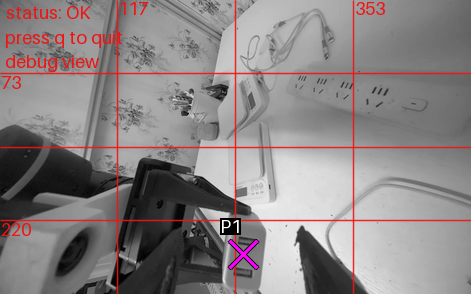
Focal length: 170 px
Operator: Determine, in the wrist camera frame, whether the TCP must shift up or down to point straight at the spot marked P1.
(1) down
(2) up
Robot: 1
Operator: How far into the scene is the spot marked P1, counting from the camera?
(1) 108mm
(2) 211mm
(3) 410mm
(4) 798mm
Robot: 1
